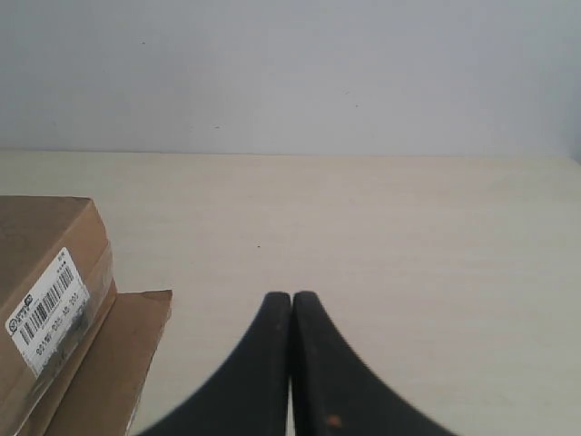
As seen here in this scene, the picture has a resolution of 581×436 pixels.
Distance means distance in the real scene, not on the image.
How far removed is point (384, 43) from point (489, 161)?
266mm

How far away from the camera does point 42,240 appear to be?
0.32m

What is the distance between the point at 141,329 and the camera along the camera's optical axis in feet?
1.28

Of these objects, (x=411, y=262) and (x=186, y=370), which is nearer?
(x=186, y=370)

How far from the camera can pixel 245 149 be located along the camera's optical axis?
2.375 ft

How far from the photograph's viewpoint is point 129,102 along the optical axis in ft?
2.24

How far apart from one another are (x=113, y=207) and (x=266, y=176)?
0.21 metres

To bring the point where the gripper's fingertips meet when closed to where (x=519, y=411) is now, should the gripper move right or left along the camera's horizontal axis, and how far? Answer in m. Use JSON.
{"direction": "right", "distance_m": 0.170}

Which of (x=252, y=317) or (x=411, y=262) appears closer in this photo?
(x=252, y=317)

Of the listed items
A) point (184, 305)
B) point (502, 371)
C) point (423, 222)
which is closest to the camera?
point (502, 371)

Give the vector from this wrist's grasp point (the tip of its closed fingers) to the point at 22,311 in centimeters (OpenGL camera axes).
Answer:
(-16.1, -3.5, -15.3)

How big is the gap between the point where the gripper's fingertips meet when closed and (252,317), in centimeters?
30.1

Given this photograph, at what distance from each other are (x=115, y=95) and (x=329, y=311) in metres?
0.47

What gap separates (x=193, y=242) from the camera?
510 mm

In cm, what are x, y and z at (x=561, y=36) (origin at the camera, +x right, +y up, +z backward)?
(37.3, 22.5, -61.8)

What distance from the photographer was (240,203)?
0.59m

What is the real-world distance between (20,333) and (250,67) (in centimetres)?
47.8

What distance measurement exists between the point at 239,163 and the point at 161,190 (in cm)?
13.7

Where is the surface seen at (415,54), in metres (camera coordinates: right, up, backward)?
(0.178, 0.206, -0.634)

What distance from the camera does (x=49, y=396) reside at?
30.3cm

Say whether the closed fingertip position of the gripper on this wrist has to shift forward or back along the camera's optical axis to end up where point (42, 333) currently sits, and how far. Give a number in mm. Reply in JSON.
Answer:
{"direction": "forward", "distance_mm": 170}

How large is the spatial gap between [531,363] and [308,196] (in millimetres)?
328

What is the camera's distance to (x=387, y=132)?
703mm

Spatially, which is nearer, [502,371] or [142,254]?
[502,371]

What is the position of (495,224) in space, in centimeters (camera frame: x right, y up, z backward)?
(25.5, -3.0, -55.7)

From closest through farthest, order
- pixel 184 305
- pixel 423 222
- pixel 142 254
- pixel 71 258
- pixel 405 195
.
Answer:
pixel 71 258
pixel 184 305
pixel 142 254
pixel 423 222
pixel 405 195

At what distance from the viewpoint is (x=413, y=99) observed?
67.1cm
